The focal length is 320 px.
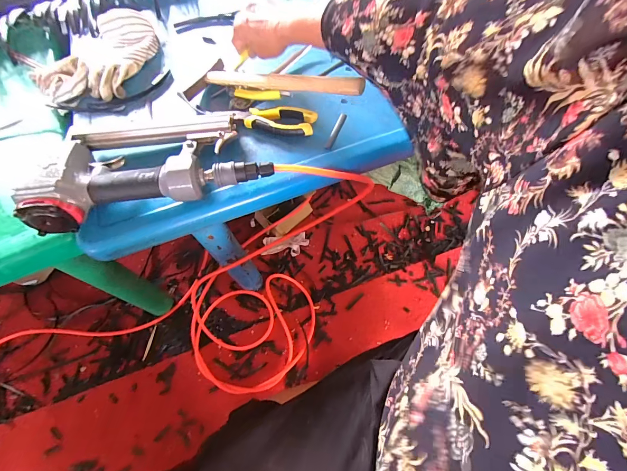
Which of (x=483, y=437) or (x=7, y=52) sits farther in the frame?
(x=7, y=52)

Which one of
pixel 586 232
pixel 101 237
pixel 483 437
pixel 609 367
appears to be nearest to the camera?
pixel 609 367

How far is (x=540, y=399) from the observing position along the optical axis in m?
0.159

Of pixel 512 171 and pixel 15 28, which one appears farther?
pixel 15 28

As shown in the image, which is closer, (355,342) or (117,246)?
(117,246)

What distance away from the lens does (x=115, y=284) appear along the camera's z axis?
0.667 m

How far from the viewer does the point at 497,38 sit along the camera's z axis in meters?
0.208

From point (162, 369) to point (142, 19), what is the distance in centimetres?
74.1

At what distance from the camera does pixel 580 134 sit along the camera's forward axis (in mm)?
169

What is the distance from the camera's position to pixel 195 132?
1.420 feet

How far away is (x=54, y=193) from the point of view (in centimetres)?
34.7

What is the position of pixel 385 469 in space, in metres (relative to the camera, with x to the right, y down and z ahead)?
(0.056, 0.182, 0.252)

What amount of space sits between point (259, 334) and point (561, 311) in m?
0.743

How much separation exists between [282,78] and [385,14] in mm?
184

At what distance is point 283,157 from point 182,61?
0.959 ft

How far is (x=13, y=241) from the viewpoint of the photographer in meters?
0.403

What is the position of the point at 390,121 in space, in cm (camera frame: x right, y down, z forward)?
(10.9, -16.2, 45.5)

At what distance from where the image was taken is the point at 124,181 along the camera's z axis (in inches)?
14.73

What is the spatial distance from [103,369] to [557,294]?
3.105 ft

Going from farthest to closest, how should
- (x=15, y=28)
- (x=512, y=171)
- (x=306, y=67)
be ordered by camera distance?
(x=15, y=28) → (x=306, y=67) → (x=512, y=171)

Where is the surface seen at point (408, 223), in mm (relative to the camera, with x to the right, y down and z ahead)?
(282, -35, 960)

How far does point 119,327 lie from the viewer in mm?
848

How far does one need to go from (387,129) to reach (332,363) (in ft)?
1.871
